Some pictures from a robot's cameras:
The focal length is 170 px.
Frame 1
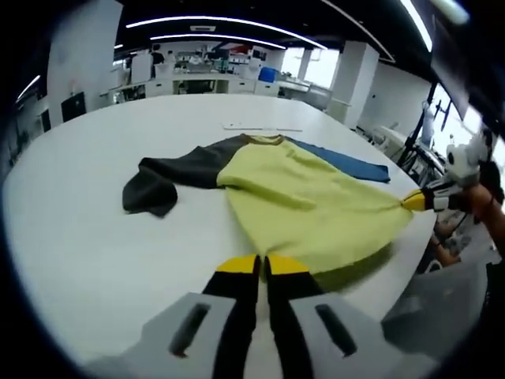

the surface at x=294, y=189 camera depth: 28 cm.
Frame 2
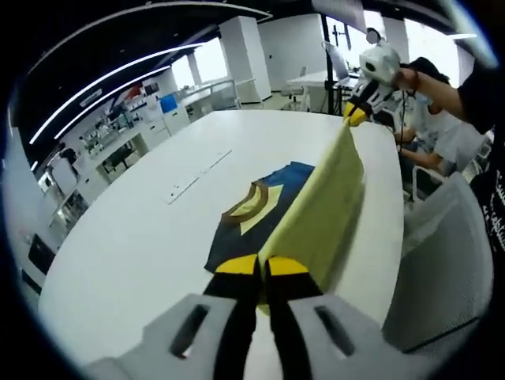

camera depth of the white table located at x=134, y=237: 37 cm.
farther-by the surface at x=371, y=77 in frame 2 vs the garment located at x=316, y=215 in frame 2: 6 cm.
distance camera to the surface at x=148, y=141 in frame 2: 185 cm.
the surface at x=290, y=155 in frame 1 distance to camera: 40 cm.
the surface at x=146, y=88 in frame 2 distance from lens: 330 cm.
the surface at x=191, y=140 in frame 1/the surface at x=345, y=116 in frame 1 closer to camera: The surface at x=191, y=140 in frame 1.
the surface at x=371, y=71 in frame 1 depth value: 295 cm.
